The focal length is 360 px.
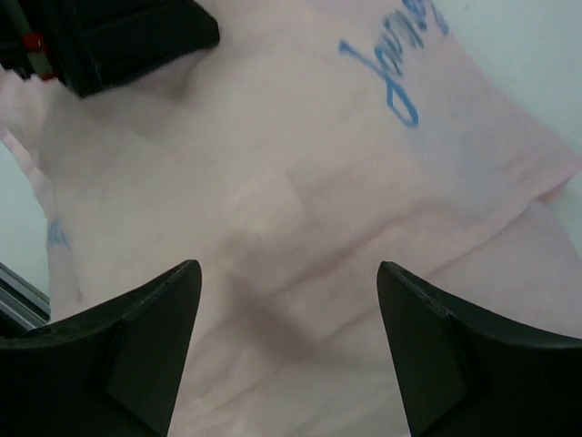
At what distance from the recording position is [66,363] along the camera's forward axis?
0.063m

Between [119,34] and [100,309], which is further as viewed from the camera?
[119,34]

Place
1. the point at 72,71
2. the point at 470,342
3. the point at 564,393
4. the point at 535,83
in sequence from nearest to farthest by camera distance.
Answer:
1. the point at 564,393
2. the point at 470,342
3. the point at 72,71
4. the point at 535,83

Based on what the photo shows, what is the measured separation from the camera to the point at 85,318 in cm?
8.7

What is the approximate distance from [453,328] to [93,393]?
0.077 metres

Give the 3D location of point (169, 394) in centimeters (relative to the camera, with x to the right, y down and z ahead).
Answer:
(-3.6, 5.4, 11.3)

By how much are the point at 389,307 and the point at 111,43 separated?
0.501 ft

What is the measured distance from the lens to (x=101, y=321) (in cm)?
8.3

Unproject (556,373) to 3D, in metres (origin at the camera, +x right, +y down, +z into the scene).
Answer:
(0.037, 0.020, 0.047)

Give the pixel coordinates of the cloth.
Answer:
(391, 82)

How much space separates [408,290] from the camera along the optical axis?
10.6cm

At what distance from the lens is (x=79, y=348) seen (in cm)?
6.7

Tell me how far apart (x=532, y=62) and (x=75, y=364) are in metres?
0.388

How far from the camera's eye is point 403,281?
11.2cm

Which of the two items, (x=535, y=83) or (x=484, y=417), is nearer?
(x=484, y=417)

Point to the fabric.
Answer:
[318, 164]

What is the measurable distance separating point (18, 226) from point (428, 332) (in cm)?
52.6

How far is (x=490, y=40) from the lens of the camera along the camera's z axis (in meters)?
0.314

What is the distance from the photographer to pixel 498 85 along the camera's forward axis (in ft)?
1.021
